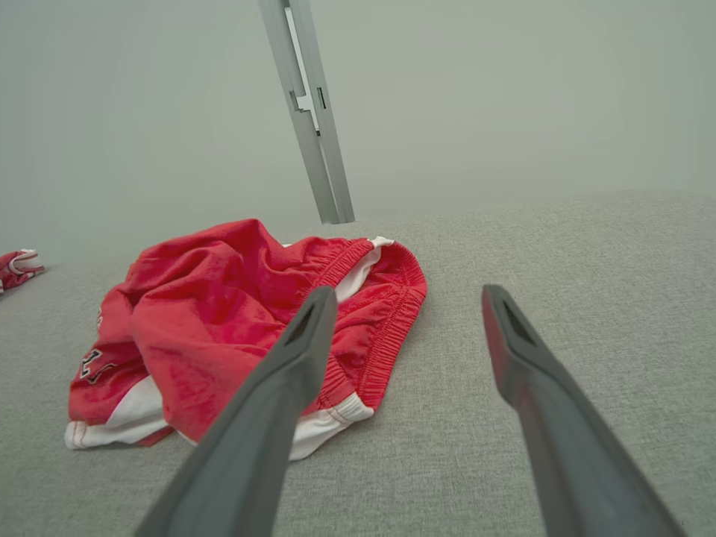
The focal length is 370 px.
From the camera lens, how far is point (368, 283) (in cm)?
31.6

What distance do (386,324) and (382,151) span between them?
529 mm

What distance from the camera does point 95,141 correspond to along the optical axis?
0.770 meters

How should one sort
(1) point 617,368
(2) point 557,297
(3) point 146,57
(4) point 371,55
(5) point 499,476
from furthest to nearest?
(3) point 146,57 → (4) point 371,55 → (2) point 557,297 → (1) point 617,368 → (5) point 499,476

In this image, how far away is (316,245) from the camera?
31.2cm

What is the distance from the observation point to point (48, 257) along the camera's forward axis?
940 millimetres

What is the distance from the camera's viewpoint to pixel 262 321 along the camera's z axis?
228 millimetres

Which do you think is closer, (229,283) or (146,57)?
(229,283)

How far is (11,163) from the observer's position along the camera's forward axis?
817mm

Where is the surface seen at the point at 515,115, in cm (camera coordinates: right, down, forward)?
(28.5, -27.7, 63.6)

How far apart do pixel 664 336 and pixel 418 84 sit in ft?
1.846

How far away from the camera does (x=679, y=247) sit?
0.292 m

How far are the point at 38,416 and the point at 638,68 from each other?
2.906 feet

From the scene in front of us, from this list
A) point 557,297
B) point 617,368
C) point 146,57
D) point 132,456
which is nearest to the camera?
point 617,368

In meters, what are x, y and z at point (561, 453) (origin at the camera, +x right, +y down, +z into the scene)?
(0.035, 0.032, 0.060)

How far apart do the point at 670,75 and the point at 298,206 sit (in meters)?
0.732

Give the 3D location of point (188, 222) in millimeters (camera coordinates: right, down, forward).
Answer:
(-372, -101, 847)

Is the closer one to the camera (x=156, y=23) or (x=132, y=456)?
(x=132, y=456)

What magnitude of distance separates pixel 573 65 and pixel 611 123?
0.133 metres

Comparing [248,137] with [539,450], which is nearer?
[539,450]

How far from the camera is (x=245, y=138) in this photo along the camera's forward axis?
731 millimetres

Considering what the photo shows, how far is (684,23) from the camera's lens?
527mm

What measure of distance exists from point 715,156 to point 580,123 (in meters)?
0.286
